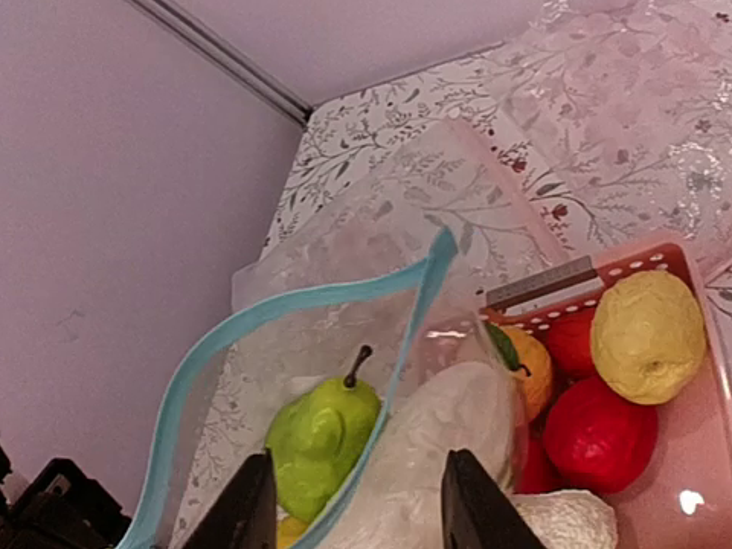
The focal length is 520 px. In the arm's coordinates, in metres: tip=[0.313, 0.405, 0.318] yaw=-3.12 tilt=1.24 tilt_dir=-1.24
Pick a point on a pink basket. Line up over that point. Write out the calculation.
Pink basket: at (683, 514)
Going straight down, the gripper lands at: (660, 495)
Gap right in the image ≈ 0.014 m
Gap up in the image ≈ -0.017 m
Image right, in the arm's axes = (cos(yaw), sin(yaw)) = (cos(-3.12), sin(-3.12)) = (-1.000, -0.022)
Image up, in the arm's axes = (-sin(yaw), cos(yaw)) = (0.022, -1.000)
Move = gap right × image right + gap up × image up = 0.014 × (-1.000, -0.022) + (-0.017) × (0.022, -1.000) = (-0.014, 0.017) m
Goal = tip + move = (0.313, 0.405) + (-0.014, 0.017) = (0.299, 0.422) m
Distance to move = √((-0.014)² + 0.017²) = 0.022 m
Lined up already (within 0.02 m)? 0.022 ≥ 0.02, so no
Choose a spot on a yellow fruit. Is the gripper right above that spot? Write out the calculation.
Yellow fruit: at (647, 325)
Going straight down, the gripper lands at: (660, 495)
Gap right in the image ≈ 0.035 m (measured parallel to the ground, though from here the point appears left of the landing spot)
Gap up in the image ≈ 0.080 m
Image right, in the arm's axes = (cos(yaw), sin(yaw)) = (cos(-3.12), sin(-3.12)) = (-1.000, -0.022)
Image up, in the arm's axes = (-sin(yaw), cos(yaw)) = (0.022, -1.000)
Move = gap right × image right + gap up × image up = 0.035 × (-1.000, -0.022) + 0.080 × (0.022, -1.000) = (-0.033, -0.081) m
Goal = tip + move = (0.313, 0.405) + (-0.033, -0.081) = (0.280, 0.324) m
Distance to move = √((-0.033)² + (-0.081)²) = 0.087 m
Lined up (within 0.02 m)? 0.087 ≥ 0.02, so no
